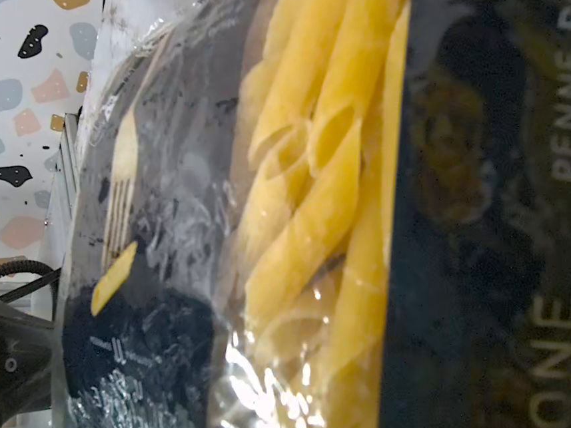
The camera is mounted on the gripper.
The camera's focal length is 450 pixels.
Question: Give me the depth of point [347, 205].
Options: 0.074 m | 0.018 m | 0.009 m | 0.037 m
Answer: 0.074 m

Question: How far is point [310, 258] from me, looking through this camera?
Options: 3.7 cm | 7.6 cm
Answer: 7.6 cm

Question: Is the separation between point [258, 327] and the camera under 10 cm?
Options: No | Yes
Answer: Yes

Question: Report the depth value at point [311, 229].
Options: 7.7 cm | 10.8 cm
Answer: 7.7 cm

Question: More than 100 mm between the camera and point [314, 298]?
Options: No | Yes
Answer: No

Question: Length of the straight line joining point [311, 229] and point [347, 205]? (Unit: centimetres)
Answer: 0.8 cm

